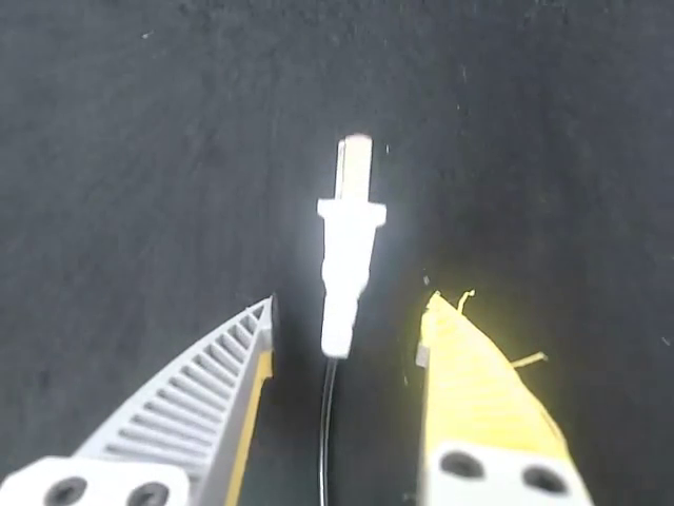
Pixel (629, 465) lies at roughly 13 cm from the camera.
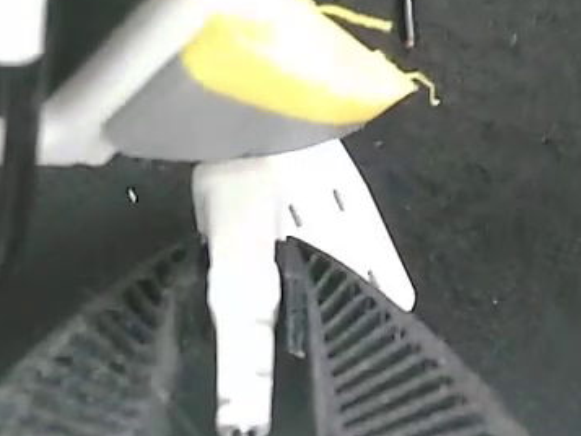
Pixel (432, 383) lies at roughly 9 cm from the camera.
